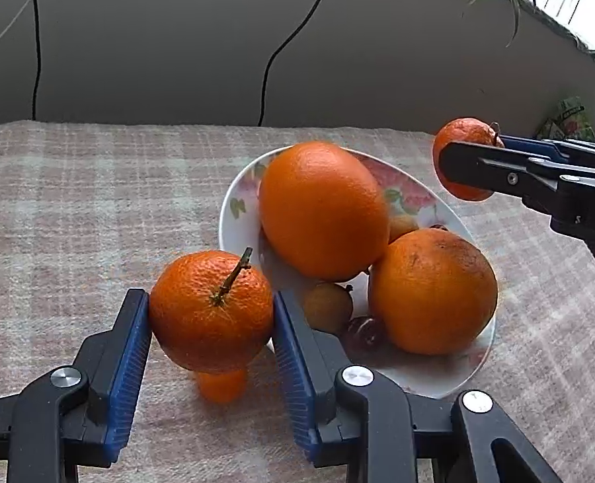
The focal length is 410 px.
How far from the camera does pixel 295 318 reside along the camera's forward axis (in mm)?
107

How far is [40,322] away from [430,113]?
23.04 inches

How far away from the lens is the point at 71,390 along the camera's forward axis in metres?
0.069

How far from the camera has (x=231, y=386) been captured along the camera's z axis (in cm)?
16.7

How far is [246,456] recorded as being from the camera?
0.535 feet

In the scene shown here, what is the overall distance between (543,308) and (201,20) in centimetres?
41.2

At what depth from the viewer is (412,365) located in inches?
7.90

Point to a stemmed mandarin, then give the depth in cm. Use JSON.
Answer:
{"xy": [210, 312], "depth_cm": 10.4}

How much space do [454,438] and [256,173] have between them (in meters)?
0.191

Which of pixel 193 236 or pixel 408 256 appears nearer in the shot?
pixel 408 256

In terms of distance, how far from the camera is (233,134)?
0.307m

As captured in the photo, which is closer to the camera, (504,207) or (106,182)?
(106,182)

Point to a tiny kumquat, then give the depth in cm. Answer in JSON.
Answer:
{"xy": [220, 385], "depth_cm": 16.5}

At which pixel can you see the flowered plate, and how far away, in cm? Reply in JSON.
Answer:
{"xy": [451, 372], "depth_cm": 19.6}

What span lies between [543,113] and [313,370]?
900mm

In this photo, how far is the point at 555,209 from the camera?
0.410 ft

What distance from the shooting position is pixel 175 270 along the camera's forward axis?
111 mm

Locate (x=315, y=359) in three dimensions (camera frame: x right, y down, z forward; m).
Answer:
(0.005, 0.026, 0.090)

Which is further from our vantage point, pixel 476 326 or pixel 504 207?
pixel 504 207

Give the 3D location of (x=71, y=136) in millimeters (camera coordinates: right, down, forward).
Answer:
(-156, -72, 245)
